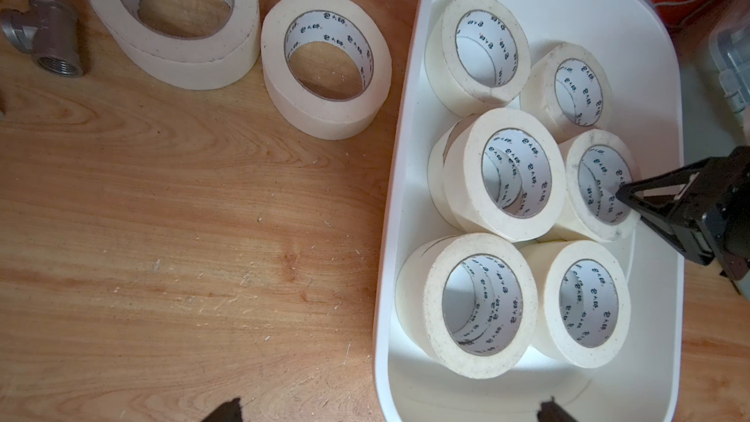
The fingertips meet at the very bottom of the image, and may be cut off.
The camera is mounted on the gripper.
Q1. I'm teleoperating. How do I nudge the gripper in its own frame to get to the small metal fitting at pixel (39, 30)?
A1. left by 0.246 metres, up by 0.123 metres and forward by 0.191 metres

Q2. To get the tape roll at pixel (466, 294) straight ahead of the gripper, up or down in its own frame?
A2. down

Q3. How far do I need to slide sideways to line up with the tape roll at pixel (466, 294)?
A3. right by 0.091 metres

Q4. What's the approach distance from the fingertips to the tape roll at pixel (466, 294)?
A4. 0.208 metres

